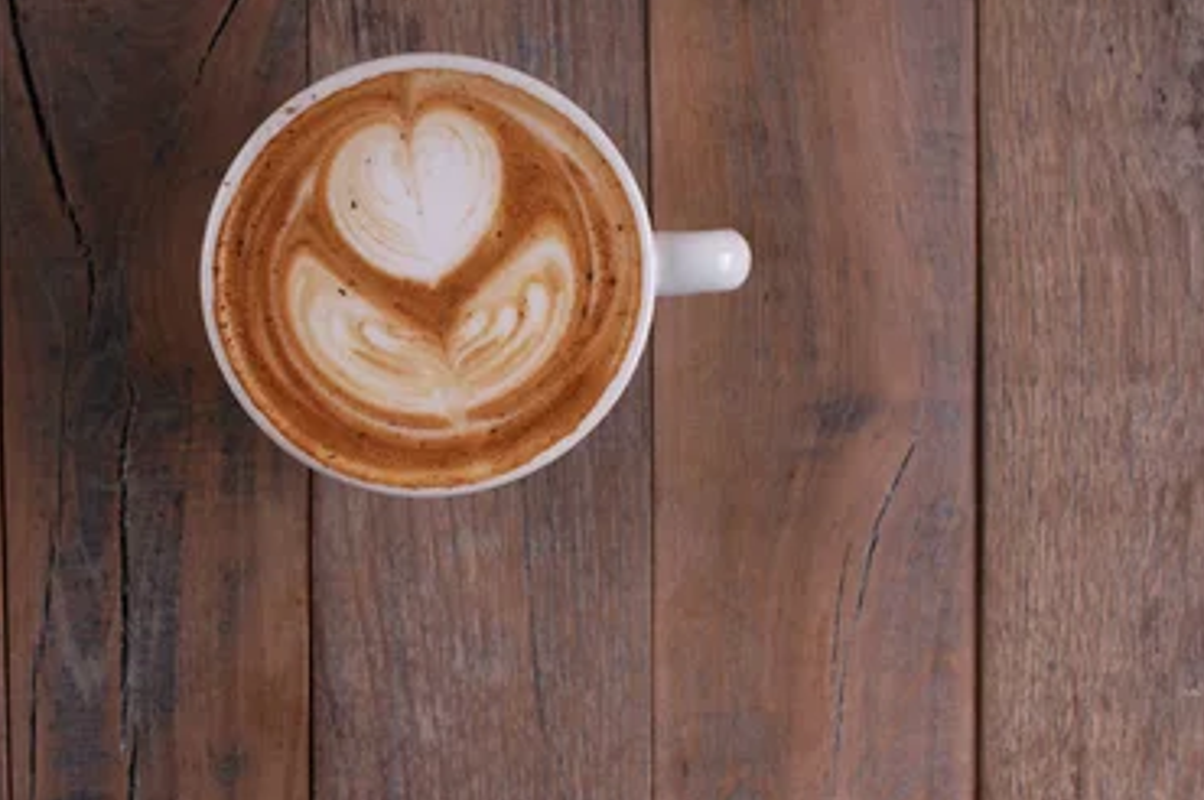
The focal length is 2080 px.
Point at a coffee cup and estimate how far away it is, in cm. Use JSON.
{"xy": [440, 274], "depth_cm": 45.6}
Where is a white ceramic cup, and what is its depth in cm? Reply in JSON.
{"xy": [655, 255], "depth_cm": 45.9}
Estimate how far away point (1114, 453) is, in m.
0.520
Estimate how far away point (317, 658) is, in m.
0.514
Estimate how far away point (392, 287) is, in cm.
45.8
